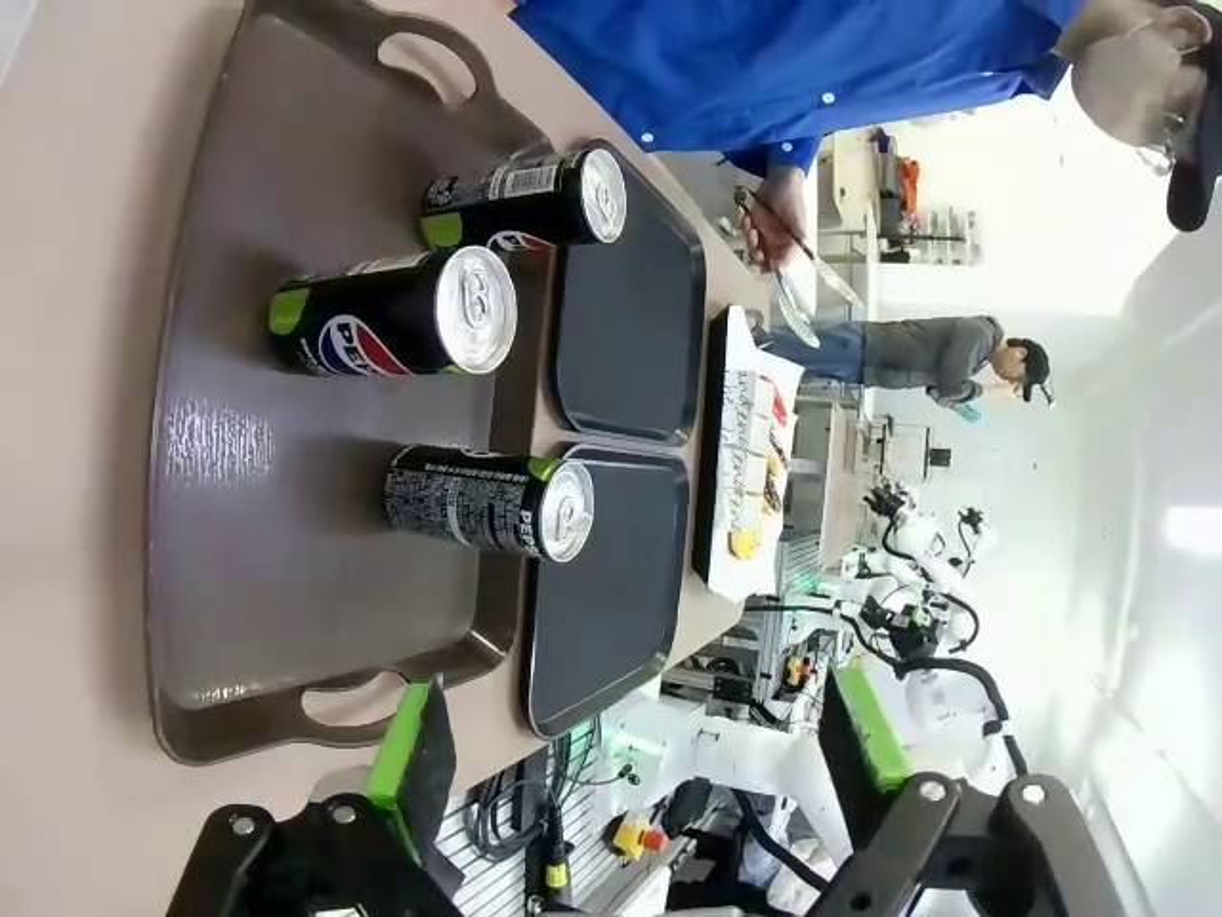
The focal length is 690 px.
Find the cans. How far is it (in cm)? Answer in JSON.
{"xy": [489, 503], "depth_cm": 34.1}
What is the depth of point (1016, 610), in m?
3.738
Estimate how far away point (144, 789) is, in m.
0.249
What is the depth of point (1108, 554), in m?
3.411
